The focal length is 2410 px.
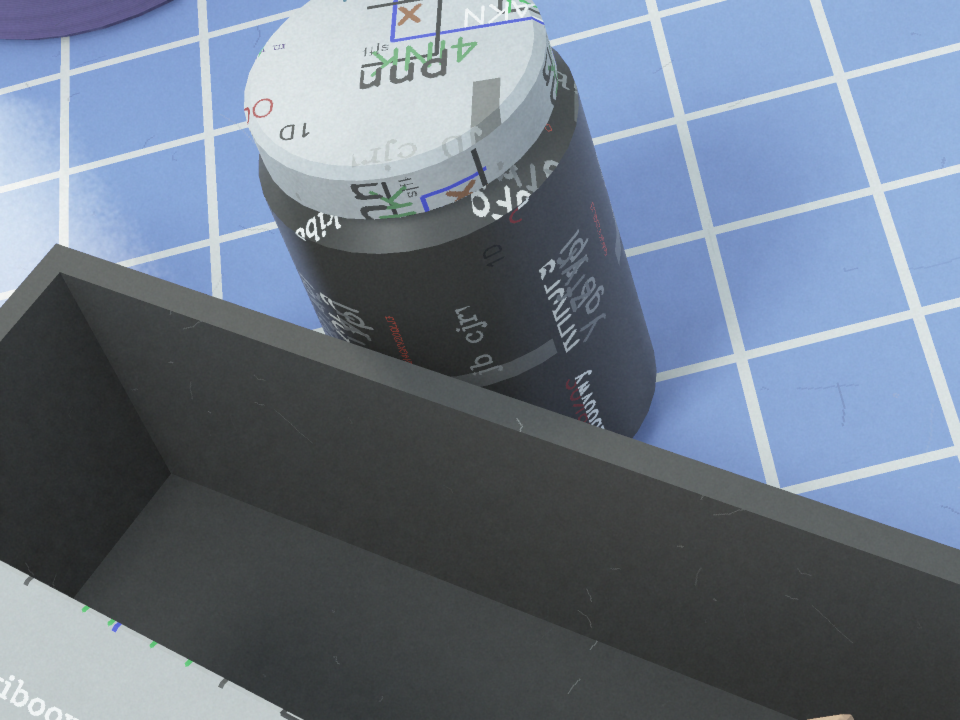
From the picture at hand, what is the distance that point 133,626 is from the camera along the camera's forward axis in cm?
54.5

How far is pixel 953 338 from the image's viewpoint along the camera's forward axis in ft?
1.787

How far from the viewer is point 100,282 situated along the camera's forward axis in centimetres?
51.4

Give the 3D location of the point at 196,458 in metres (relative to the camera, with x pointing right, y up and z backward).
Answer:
(-0.066, -0.023, -0.557)

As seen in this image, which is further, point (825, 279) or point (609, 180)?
point (609, 180)

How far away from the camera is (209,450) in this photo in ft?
1.800

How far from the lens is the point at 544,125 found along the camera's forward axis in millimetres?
478

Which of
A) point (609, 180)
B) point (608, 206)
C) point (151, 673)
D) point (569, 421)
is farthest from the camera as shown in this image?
point (609, 180)

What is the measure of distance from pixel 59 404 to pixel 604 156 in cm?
16.0

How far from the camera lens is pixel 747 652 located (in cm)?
47.6

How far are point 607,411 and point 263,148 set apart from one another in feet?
0.336

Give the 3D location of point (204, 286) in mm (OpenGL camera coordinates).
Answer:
(-70, 19, -615)

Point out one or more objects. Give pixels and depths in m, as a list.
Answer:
- jar [451, 200]: 0.470 m

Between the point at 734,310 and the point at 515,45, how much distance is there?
116 millimetres

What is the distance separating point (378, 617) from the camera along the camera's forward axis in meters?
0.529

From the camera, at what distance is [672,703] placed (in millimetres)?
497

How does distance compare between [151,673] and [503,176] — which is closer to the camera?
[151,673]

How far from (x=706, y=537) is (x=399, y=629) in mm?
100
